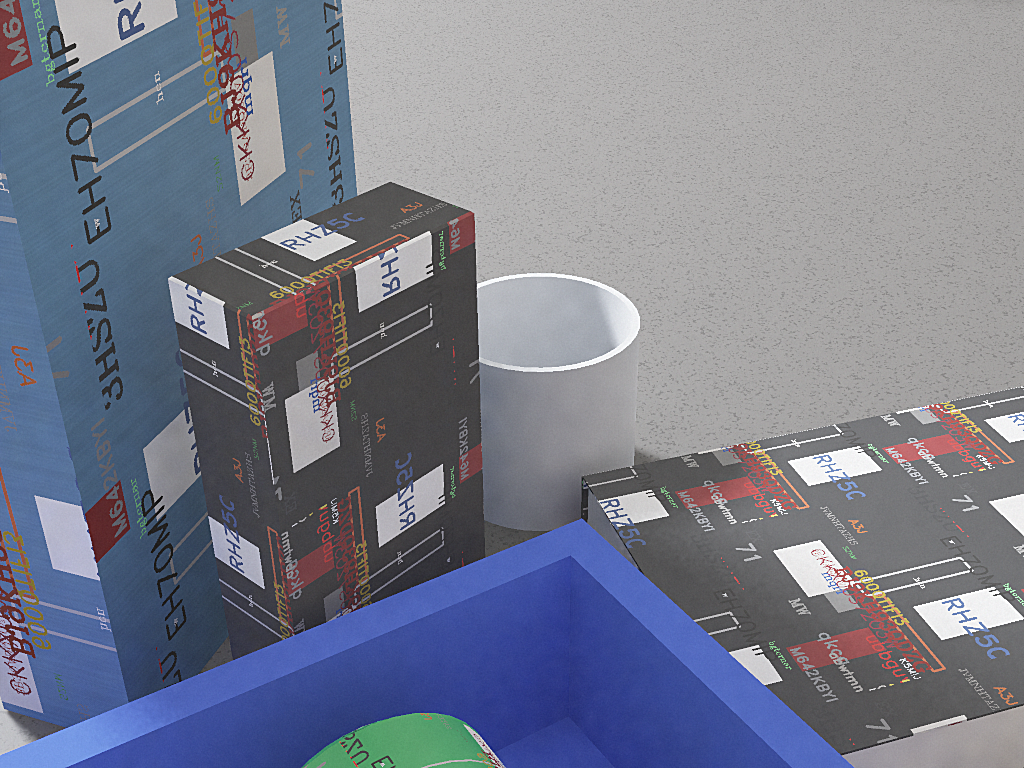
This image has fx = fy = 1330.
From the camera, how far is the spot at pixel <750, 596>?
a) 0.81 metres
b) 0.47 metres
b
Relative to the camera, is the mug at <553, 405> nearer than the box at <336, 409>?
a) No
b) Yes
a
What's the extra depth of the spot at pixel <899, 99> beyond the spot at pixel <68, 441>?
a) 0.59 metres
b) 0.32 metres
a
